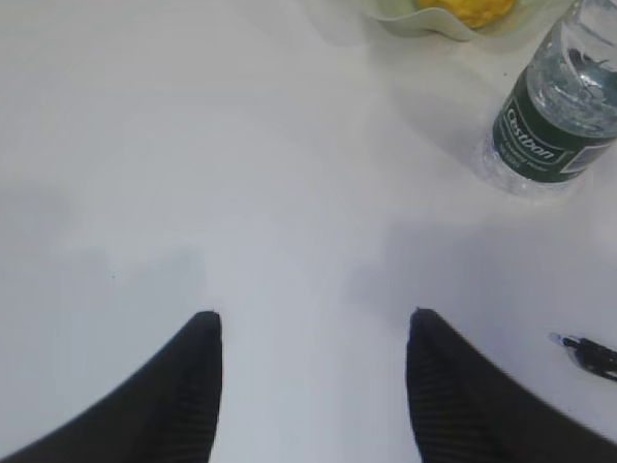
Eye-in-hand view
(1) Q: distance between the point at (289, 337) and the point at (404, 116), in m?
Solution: Close to 0.165 meters.
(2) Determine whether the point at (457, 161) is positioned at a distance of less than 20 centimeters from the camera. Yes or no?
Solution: no
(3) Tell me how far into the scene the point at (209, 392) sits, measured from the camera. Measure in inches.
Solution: 4.2 inches, roughly.
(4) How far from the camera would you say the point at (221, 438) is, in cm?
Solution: That's 28.2 centimeters.
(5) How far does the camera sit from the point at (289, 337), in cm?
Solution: The point at (289, 337) sits about 29.8 centimeters away.
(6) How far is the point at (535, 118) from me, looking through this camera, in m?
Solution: Roughly 0.254 meters.
